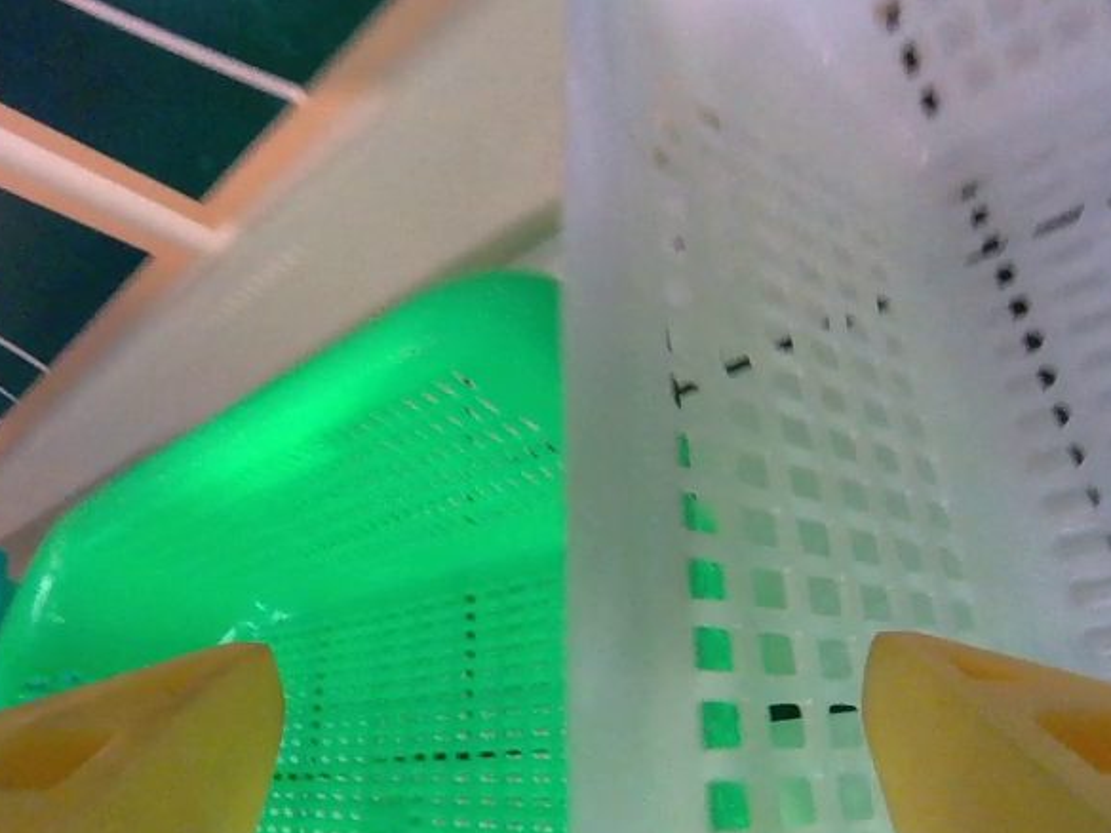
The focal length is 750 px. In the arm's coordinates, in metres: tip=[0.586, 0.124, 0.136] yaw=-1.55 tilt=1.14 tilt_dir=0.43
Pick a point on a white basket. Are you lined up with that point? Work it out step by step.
White basket: at (862, 232)
Going straight down, the gripper lands at: (634, 691)
Error right in the image ≈ 0.029 m
Error up in the image ≈ 0.106 m
Image right, in the arm's axes = (cos(yaw), sin(yaw)) = (cos(-1.55), sin(-1.55)) = (0.021, -1.000)
Image up, in the arm's axes = (-sin(yaw), cos(yaw)) = (1.000, 0.021)
Move = error right × image right + error up × image up = 0.029 × (0.021, -1.000) + 0.106 × (1.000, 0.021) = (0.107, -0.027) m
Goal = tip + move = (0.586, 0.124) + (0.107, -0.027) = (0.693, 0.097) m
Distance to move = √(0.107² + (-0.027)²) = 0.110 m
Lined up (within 0.02 m)? 0.110 ≥ 0.02, so no
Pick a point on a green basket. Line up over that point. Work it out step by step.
Green basket: at (364, 522)
Going straight down, the gripper lands at: (634, 691)
Error right in the image ≈ -0.159 m
Error up in the image ≈ 0.082 m
Image right, in the arm's axes = (cos(yaw), sin(yaw)) = (cos(-1.55), sin(-1.55)) = (0.021, -1.000)
Image up, in the arm's axes = (-sin(yaw), cos(yaw)) = (1.000, 0.021)
Move = error right × image right + error up × image up = -0.159 × (0.021, -1.000) + 0.082 × (1.000, 0.021) = (0.079, 0.161) m
Goal = tip + move = (0.586, 0.124) + (0.079, 0.161) = (0.665, 0.285) m
Distance to move = √(0.079² + 0.161²) = 0.179 m
Lined up before moving (within 0.02 m)? 0.179 ≥ 0.02, so no
